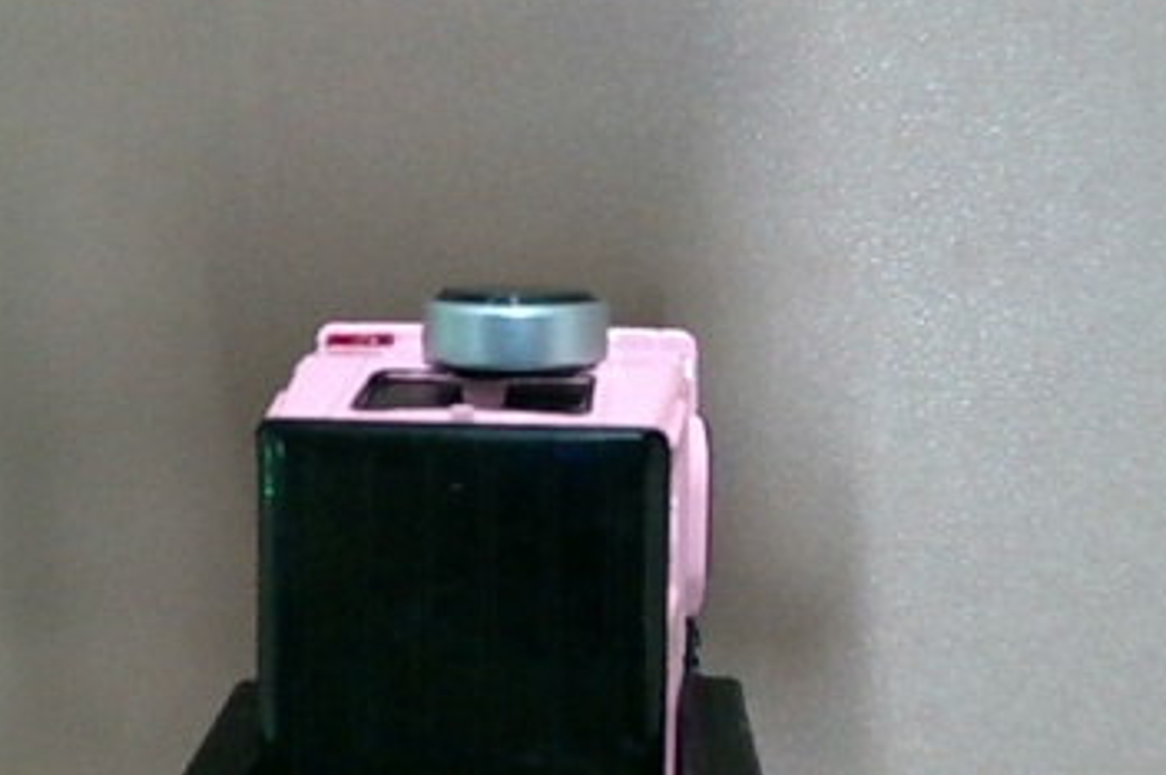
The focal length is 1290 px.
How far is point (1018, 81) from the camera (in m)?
0.172
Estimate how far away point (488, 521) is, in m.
0.120
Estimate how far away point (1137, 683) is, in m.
0.174
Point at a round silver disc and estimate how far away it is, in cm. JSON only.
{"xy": [475, 329], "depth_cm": 13.2}
